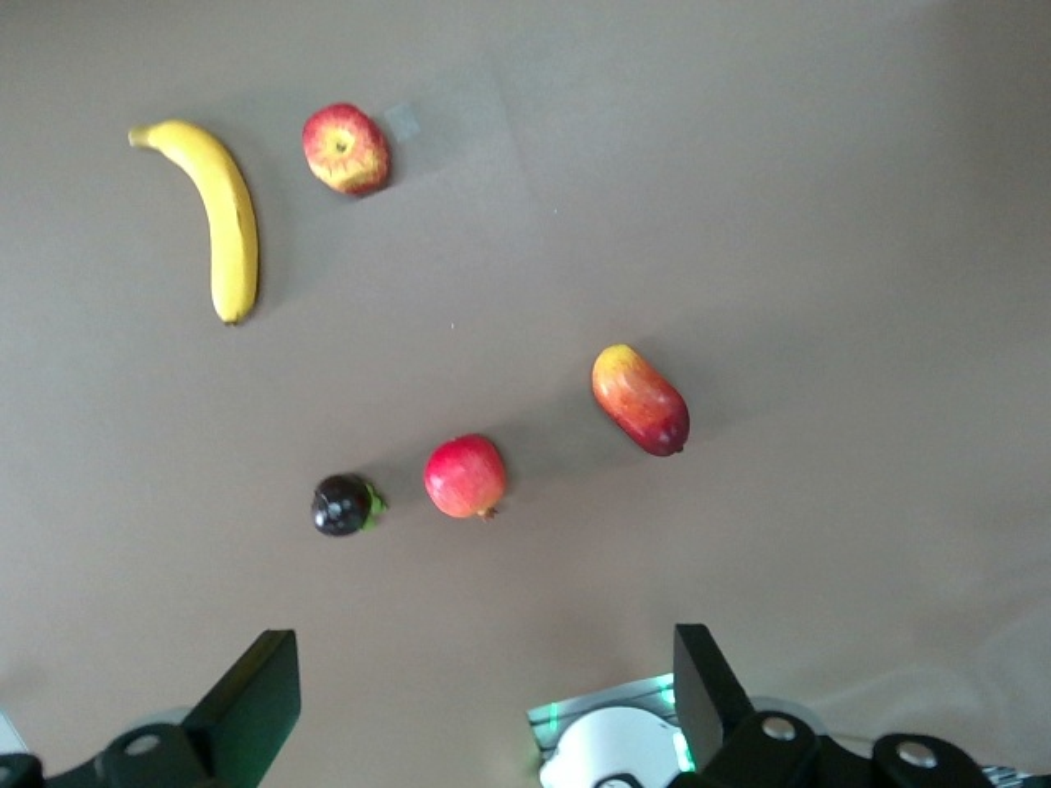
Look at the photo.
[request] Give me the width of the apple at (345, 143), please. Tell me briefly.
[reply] The physical width of the apple at (345, 143) comes out to 68 mm.
